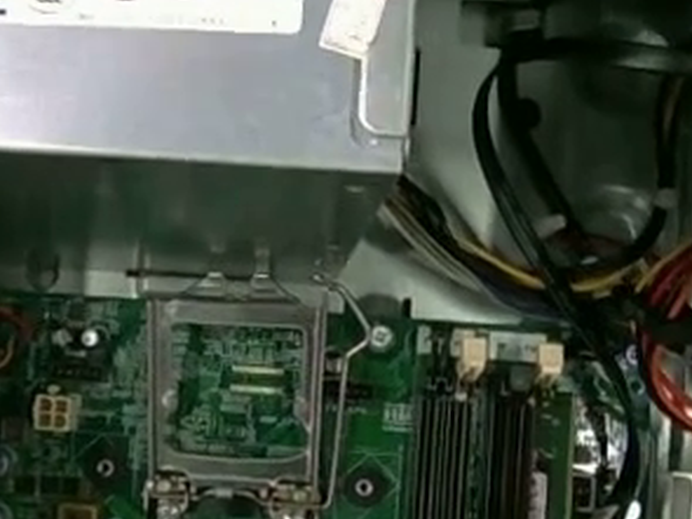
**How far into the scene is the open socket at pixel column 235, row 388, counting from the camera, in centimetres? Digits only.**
26.6

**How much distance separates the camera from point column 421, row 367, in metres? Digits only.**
0.270

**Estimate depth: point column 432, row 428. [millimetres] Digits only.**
267

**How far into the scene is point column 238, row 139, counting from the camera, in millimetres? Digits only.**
131

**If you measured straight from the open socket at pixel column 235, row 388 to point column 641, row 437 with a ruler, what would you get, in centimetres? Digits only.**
11.7

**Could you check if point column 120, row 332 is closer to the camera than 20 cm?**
no

